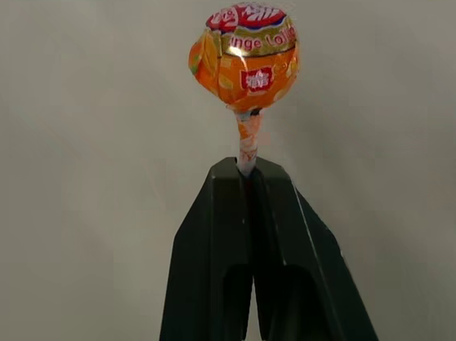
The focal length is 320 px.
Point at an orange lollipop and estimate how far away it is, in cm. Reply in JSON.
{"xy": [244, 55], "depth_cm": 8.0}
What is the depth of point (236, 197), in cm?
7.2
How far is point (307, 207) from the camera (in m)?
0.070
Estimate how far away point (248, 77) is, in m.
0.080
